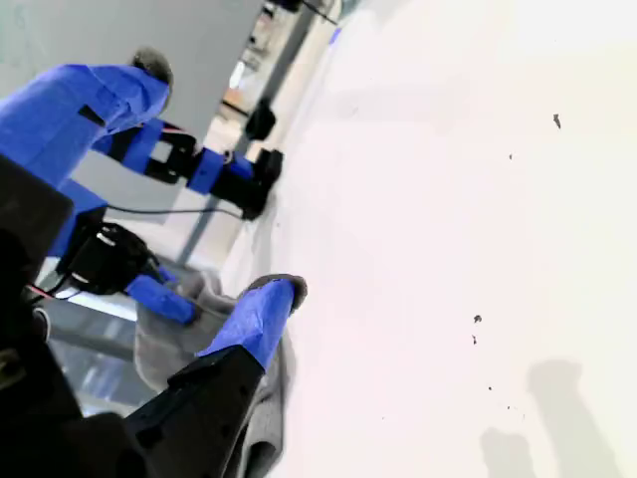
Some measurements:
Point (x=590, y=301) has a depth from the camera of 0.138 m.
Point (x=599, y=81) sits 0.159 m from the camera.
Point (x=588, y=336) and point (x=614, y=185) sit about 0.047 m from each other.
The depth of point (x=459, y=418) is 0.169 m.
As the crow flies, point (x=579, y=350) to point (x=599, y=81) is 0.094 m.
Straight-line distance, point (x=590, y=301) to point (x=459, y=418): 0.065 m.
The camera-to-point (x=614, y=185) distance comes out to 0.141 m.
